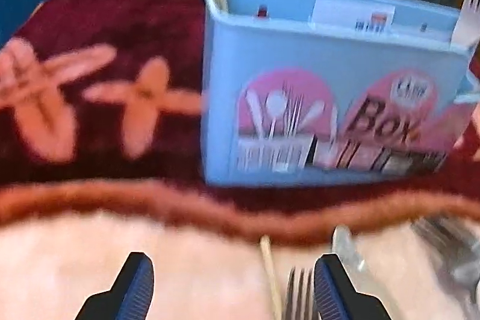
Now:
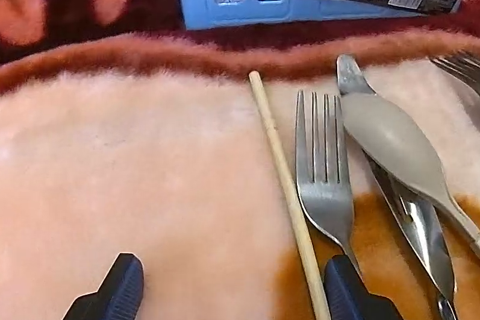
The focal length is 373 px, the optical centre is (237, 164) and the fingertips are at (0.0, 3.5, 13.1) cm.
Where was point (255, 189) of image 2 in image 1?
out of view
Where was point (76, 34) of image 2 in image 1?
[105, 164]
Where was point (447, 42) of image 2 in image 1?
[427, 204]
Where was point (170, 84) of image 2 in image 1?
[196, 240]
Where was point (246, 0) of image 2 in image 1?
[263, 168]
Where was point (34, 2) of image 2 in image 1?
[65, 121]
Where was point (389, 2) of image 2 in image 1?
[382, 171]
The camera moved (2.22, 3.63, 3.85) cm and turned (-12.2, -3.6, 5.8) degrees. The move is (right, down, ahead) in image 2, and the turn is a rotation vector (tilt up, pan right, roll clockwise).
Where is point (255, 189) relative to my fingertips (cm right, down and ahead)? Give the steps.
Same point in image 1: out of view, so can't triangulate
Depth by eye ≈ 13.7 cm
Right of the camera = (x − centre x) × depth / focal length = (255 − 237) × 13.7 / 373 = 0.7 cm
Down from the camera = (y − centre y) × depth / focal length = (189 − 164) × 13.7 / 373 = 0.9 cm
Offset = (right, down, depth) − fingertips = (0.7, 0.9, 13.7) − (0.0, 3.5, 13.1) = (0.7, -2.6, 0.6) cm
Between the fingers? no
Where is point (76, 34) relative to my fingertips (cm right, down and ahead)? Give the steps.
Same point in image 1: (105, 164)
Lens distortion: too large to triangulate
Depth by eye ≈ 19.1 cm
Right of the camera ≈ -9.3 cm
Down from the camera ≈ -7.5 cm
Offset = (right, down, depth) − fingertips = (-9.3, -7.5, 19.1) − (0.0, 3.5, 13.1) = (-9.3, -11.0, 6.0) cm
Between the fingers? no
